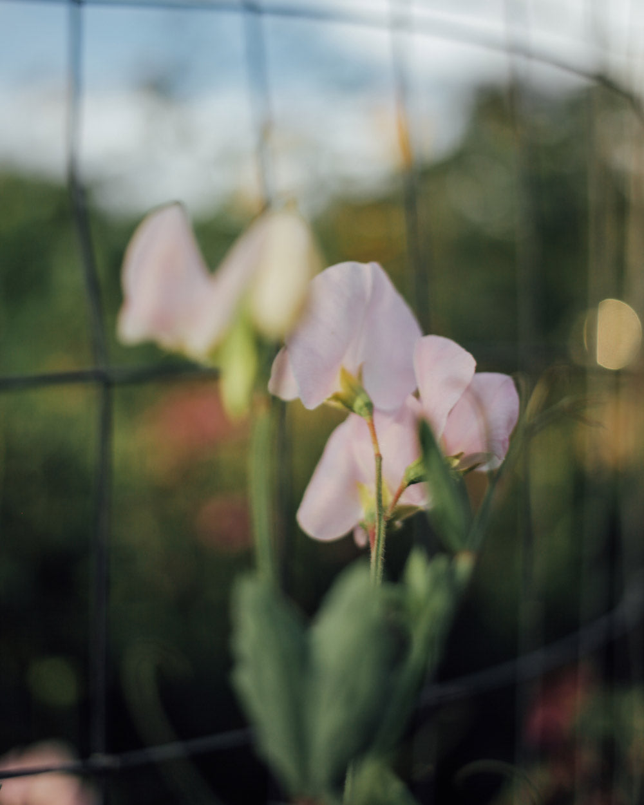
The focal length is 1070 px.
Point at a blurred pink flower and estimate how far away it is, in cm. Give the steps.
Location: (219, 295)
Opposite edges: (125, 297), (317, 263)
Size in the image = sqrt((317 - 125)^2 + (297 - 263)^2) = 195 px
True size ≈ 4.9 cm
Distance from the camera = focal length * true size / size in the image = 1070 * 4.9 / 195 = 26.9 cm
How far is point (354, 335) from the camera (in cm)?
24.3
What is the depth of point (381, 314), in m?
0.243
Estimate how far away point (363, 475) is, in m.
0.246
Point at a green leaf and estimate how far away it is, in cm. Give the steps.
Location: (348, 673)
Opposite edges: (329, 789), (366, 566)
Size in the image = sqrt((366 - 329)^2 + (789 - 566)^2) = 226 px
True size ≈ 5.0 cm
Distance from the camera = focal length * true size / size in the image = 1070 * 5.0 / 226 = 23.7 cm
